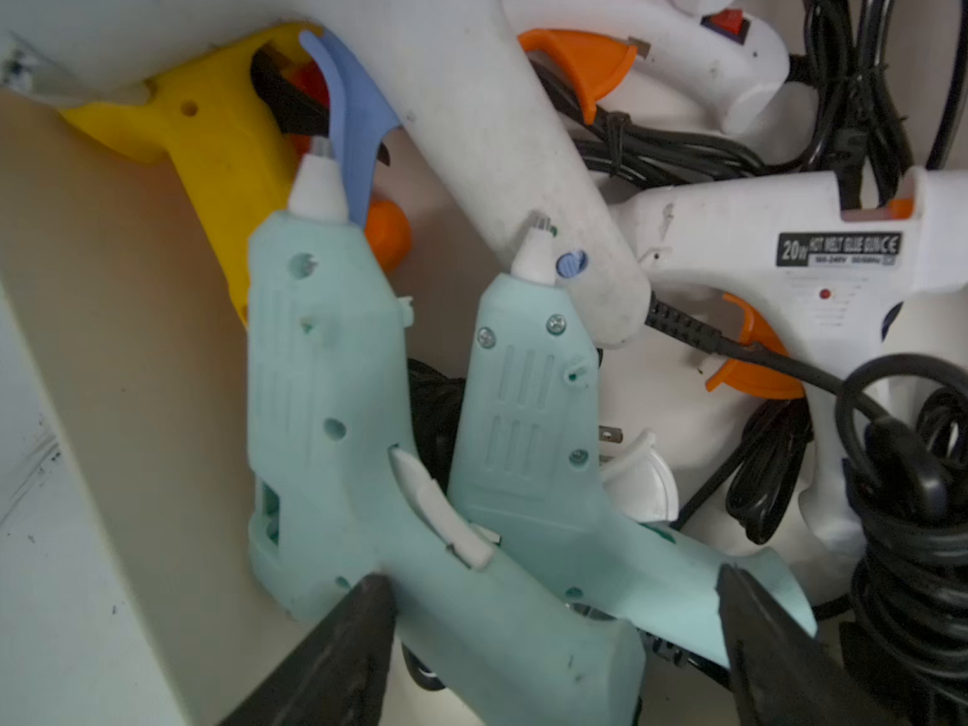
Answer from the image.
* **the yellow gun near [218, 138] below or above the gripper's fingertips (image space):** Above
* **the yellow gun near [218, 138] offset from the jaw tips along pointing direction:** 6.5 centimeters
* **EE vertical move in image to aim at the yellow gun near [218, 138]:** Up
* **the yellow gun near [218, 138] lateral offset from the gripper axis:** Left: 8.8 centimeters
